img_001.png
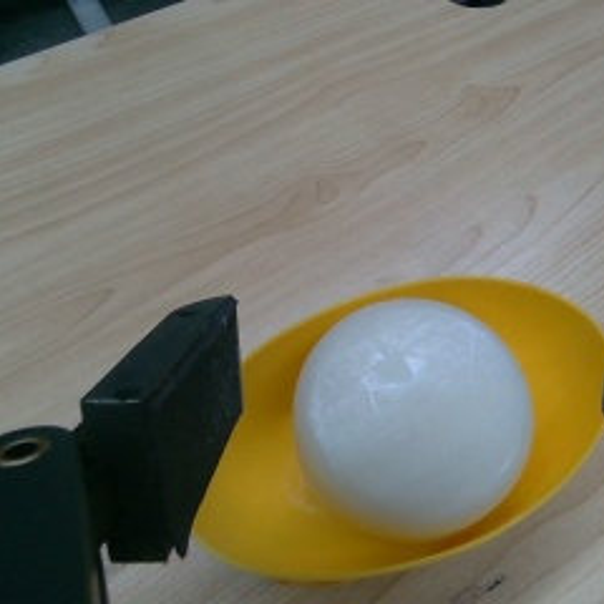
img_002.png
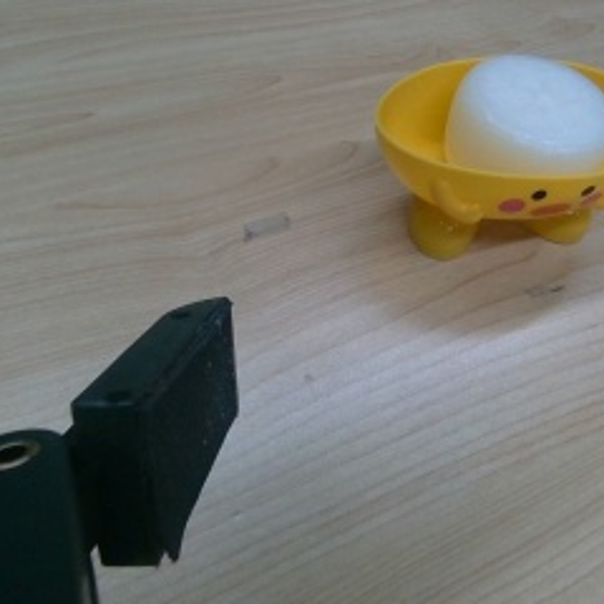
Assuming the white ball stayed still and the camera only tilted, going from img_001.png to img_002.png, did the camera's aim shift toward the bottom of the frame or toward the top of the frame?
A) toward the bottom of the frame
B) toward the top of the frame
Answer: A
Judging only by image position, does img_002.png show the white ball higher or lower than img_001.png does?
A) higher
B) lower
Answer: A
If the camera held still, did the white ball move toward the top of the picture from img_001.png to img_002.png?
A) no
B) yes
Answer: B
